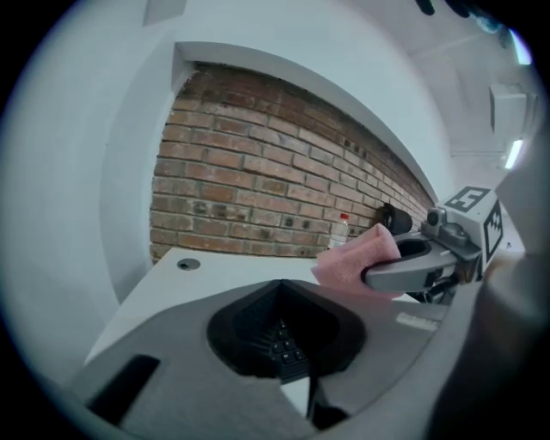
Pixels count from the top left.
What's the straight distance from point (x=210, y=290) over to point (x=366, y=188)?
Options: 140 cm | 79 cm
79 cm
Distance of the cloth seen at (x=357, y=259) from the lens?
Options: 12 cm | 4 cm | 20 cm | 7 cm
12 cm
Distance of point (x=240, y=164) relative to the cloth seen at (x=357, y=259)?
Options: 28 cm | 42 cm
42 cm
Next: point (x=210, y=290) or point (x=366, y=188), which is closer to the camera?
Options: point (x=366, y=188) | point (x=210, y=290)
point (x=210, y=290)
